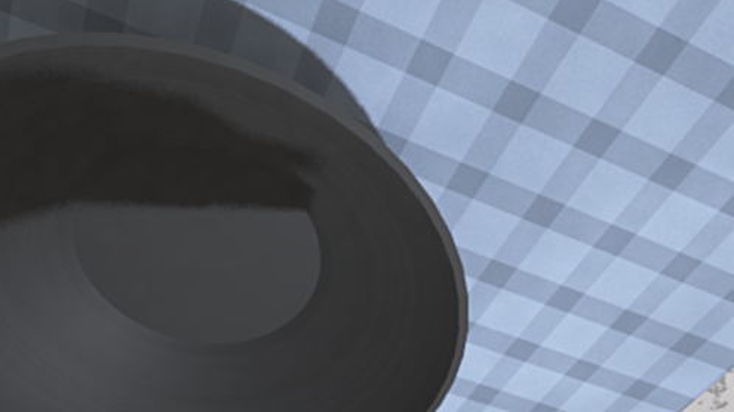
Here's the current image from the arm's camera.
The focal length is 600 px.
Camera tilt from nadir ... 32 degrees
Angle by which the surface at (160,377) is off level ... 38 degrees
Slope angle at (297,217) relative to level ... 1 degree
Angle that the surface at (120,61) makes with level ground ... 48 degrees
